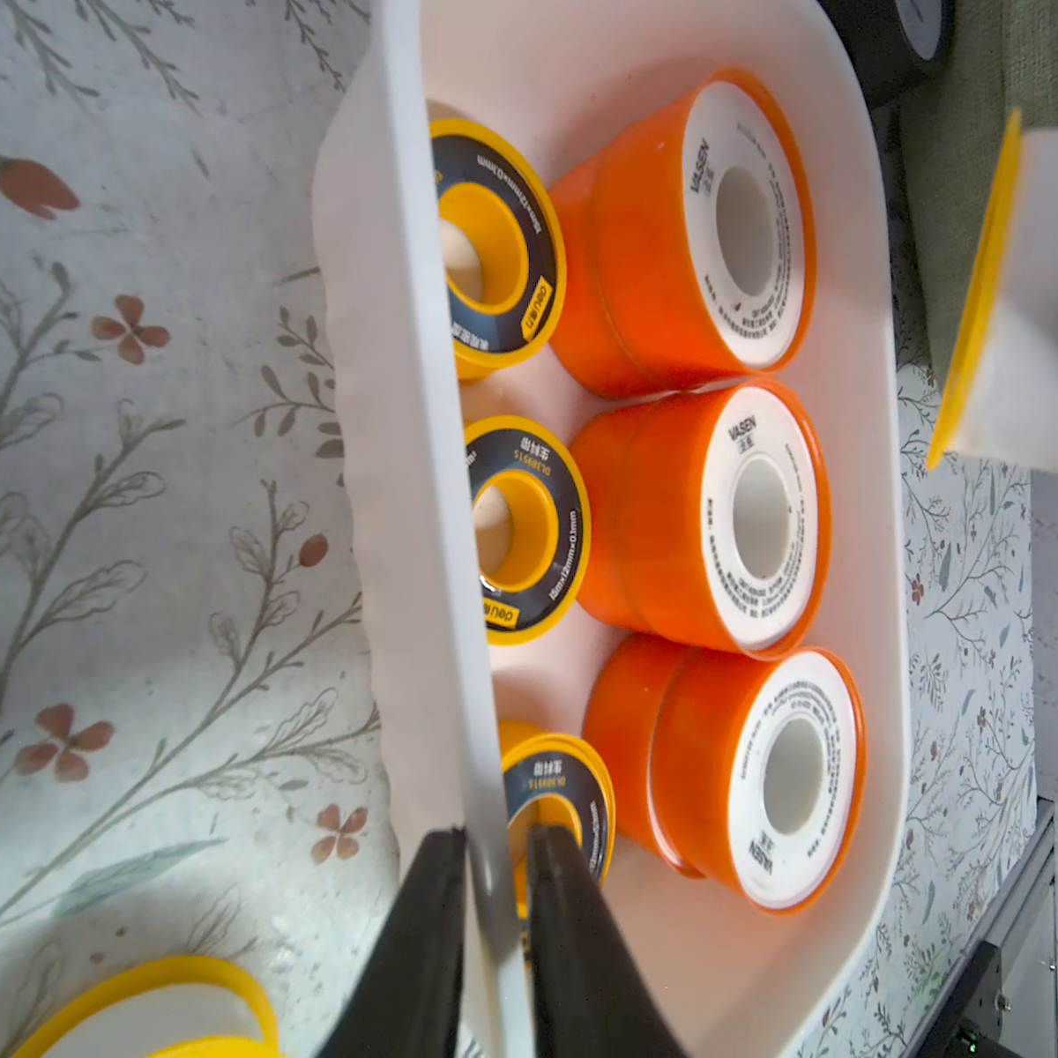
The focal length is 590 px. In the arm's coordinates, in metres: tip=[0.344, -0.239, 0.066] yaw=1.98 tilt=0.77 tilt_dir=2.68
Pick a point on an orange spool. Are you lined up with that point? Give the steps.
Orange spool: pixel (687, 211)
Spot straight below the gripper: (378, 756)
Offset right in the image: about 0.054 m
Offset up in the image: about 0.117 m
Image right, in the arm's axes = (cos(yaw), sin(yaw)) = (cos(1.98), sin(1.98)) = (-0.398, 0.917)
Image up, in the arm's axes = (-sin(yaw), cos(yaw)) = (-0.917, -0.398)
Move = offset right * image right + offset up * image up = 0.054 * (-0.398, 0.917) + 0.117 * (-0.917, -0.398) = (-0.129, 0.003) m
Goal = tip + move = (0.344, -0.239) + (-0.129, 0.003) = (0.215, -0.236) m
Length of the move = sqrt((-0.129)^2 + 0.003^2) = 0.129 m
Lined up (within 0.02 m)? 0.129 >= 0.02, so no
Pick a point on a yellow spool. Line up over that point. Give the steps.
Yellow spool: pixel (493, 196)
Spot straight below the gripper: (378, 756)
Offset right in the image: about 0.017 m
Offset up in the image: about 0.118 m
Image right, in the arm's axes = (cos(yaw), sin(yaw)) = (cos(1.98), sin(1.98)) = (-0.398, 0.917)
Image up, in the arm's axes = (-sin(yaw), cos(yaw)) = (-0.917, -0.398)
Move = offset right * image right + offset up * image up = 0.017 * (-0.398, 0.917) + 0.118 * (-0.917, -0.398) = (-0.115, -0.031) m
Goal = tip + move = (0.344, -0.239) + (-0.115, -0.031) = (0.229, -0.270) m
Length of the move = sqrt((-0.115)^2 + (-0.031)^2) = 0.119 m
Lined up to begin with (within 0.02 m)? 0.119 >= 0.02, so no
